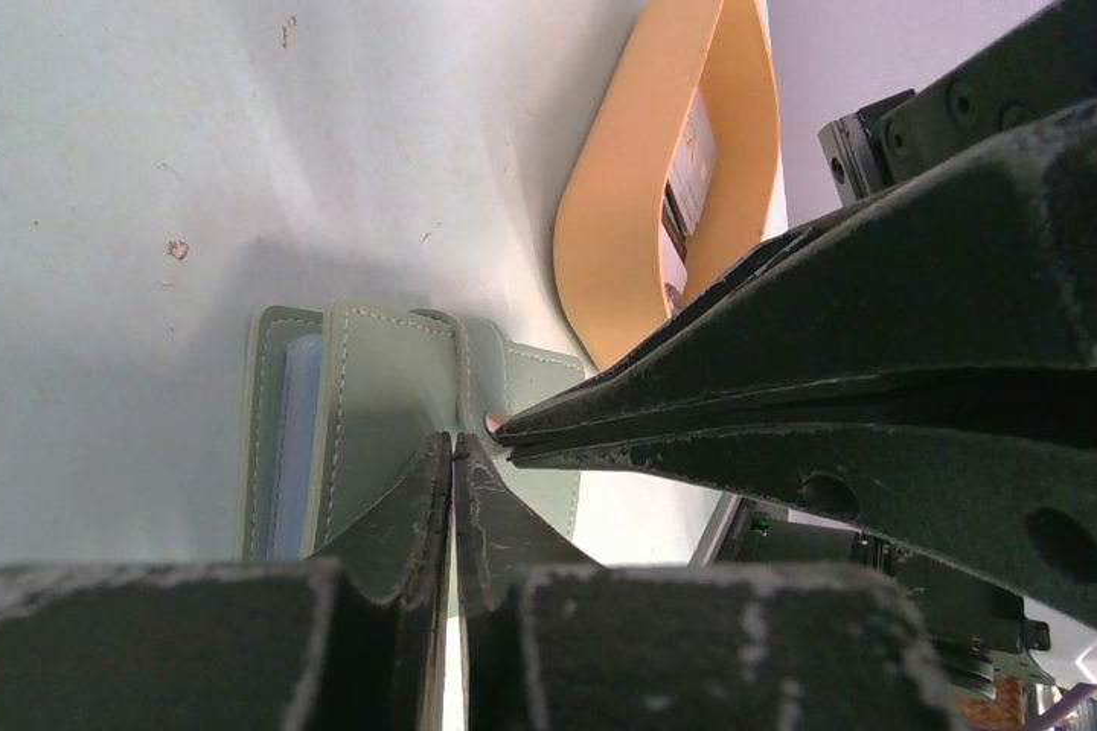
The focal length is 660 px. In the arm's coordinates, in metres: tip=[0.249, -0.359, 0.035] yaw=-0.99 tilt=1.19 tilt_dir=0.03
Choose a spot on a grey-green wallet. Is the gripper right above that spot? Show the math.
Grey-green wallet: pixel (425, 369)
Going straight down, the gripper lands at: (452, 445)
Offset right in the picture ≈ -0.007 m
Offset up in the picture ≈ 0.017 m
Picture right, in the arm's axes = (cos(yaw), sin(yaw)) = (cos(-0.99), sin(-0.99)) = (0.549, -0.836)
Picture up, in the arm's axes = (-sin(yaw), cos(yaw)) = (0.836, 0.549)
Move = offset right × picture right + offset up × picture up = -0.007 × (0.549, -0.836) + 0.017 × (0.836, 0.549) = (0.010, 0.015) m
New position = tip + move = (0.249, -0.359) + (0.010, 0.015) = (0.259, -0.344) m
Distance to move = √(0.010² + 0.015²) = 0.018 m
Lined up (within 0.02 m)? 0.018 < 0.02, so yes
